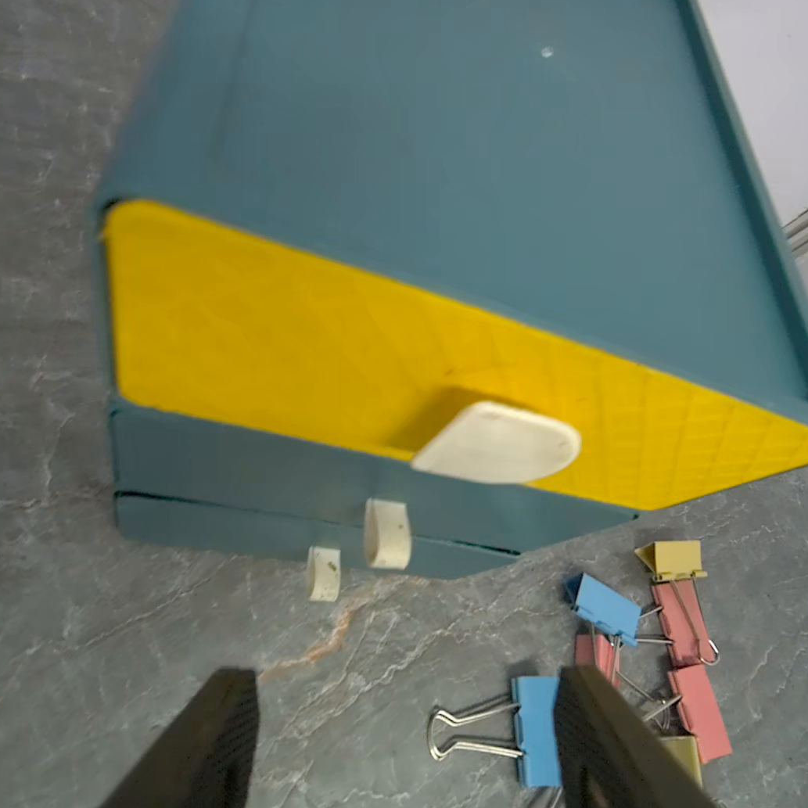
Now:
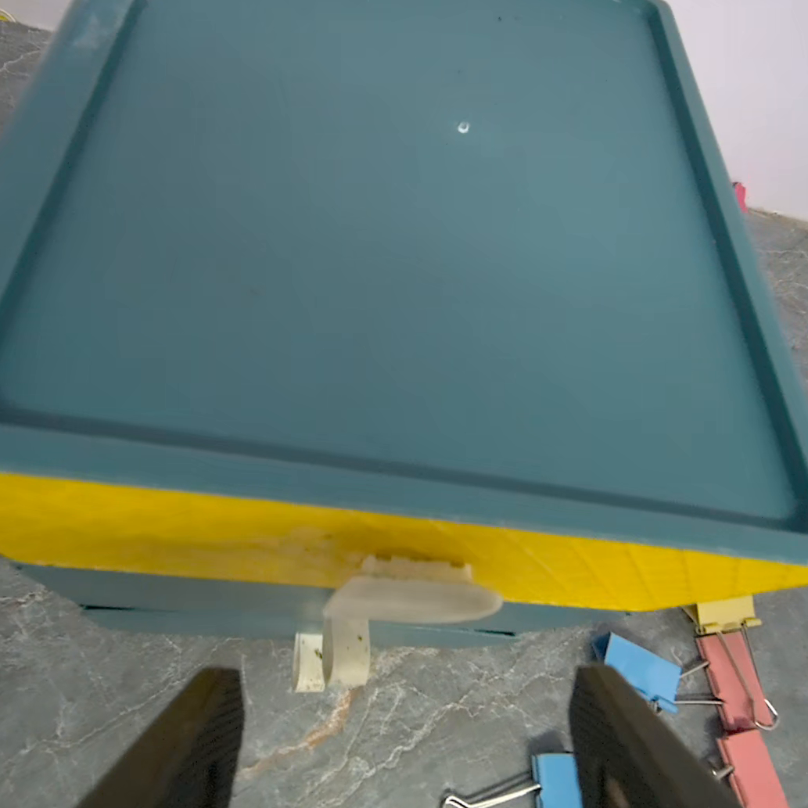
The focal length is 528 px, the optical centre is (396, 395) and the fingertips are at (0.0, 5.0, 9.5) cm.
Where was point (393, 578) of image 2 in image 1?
[505, 413]
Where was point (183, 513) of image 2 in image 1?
[346, 321]
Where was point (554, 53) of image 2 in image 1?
[608, 11]
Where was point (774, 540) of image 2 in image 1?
[801, 406]
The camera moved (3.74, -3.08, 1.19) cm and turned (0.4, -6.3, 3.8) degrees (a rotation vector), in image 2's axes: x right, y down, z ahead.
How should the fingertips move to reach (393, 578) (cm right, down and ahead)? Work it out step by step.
Match in image 1: (505, 413)
Lens distortion: small
Without the rotation = (505, 413) rotated by (-0.4, 6.3, -3.8) degrees = (568, 408)
Parallax in x = 568 - 393 = 175 px
Pixels from centre = 568 - 396 = 172 px
Depth = (focal length × move right - pixels from centre × move ahead) / parallax = (528 × 3.74 - 172 × 1.19) / 175 = (1974.72 - 204.68) / 175 = 1770.04 / 175 = 10.1 cm
Right of the camera ≈ -0.1 cm
Down from the camera ≈ 3.3 cm
From the fingertips = (right, down, depth) - fingertips = (-0.1, 3.3, 10.1) - (0.0, 5.0, 9.5) = (-0.1, -1.7, 0.6) cm
If I closed now, would that point be between the fingertips? maybe
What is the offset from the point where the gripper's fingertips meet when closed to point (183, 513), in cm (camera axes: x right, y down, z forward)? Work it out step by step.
Match in image 1: (346, 321)
Lens distortion: small
Without the rotation = (346, 321) rotated by (-0.4, 6.3, -3.8) degrees = (400, 327)
Parallax in x = 400 - 183 = 217 px
Pixels from centre = 400 - 396 = 4 px
Depth = (focal length × move right - pixels from centre × move ahead) / parallax = (528 × 3.74 - 4 × 1.19) / 217 = (1974.72 - 4.76) / 217 = 1969.96 / 217 = 9.1 cm
Right of the camera = (x - centre x) × depth / focal length = (183 - 396) × 9.1 / 528 = -3.7 cm
Down from the camera = (y - centre y) × depth / focal length = (513 - 395) × 9.1 / 528 = 2.0 cm
From the fingertips = (right, down, depth) - fingertips = (-3.7, 2.0, 9.1) - (0.0, 5.0, 9.5) = (-3.7, -3.0, -0.4) cm
If I closed now, would that point be between the fingertips? no
